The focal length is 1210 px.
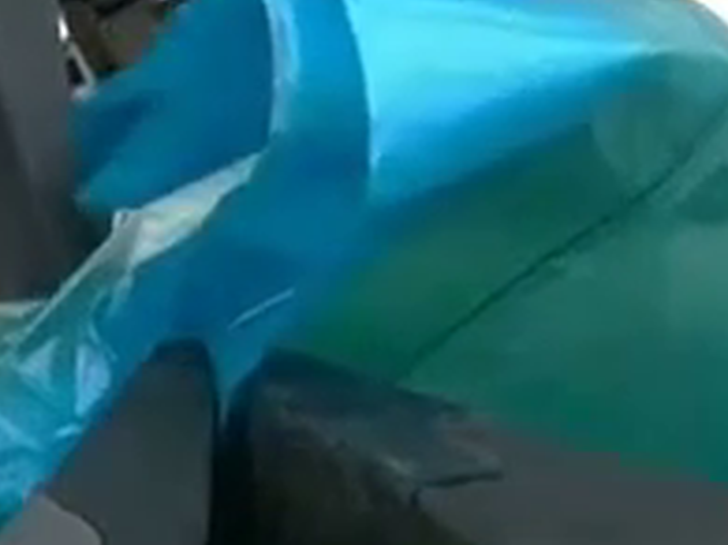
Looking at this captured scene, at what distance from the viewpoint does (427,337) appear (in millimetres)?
107

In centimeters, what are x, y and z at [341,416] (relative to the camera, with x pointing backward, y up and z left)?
(-8.2, -0.9, 0.2)

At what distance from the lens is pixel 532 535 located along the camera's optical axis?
5.9 cm

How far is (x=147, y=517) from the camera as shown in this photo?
67 millimetres

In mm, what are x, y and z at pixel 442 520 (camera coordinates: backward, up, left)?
(-62, -12, -3)

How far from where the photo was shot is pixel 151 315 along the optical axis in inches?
4.28

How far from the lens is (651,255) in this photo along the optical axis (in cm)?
11.0

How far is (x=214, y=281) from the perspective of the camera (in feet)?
0.346

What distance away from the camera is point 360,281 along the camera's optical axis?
102mm

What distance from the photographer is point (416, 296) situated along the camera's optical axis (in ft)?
0.344

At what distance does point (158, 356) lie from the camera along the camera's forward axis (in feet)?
0.332
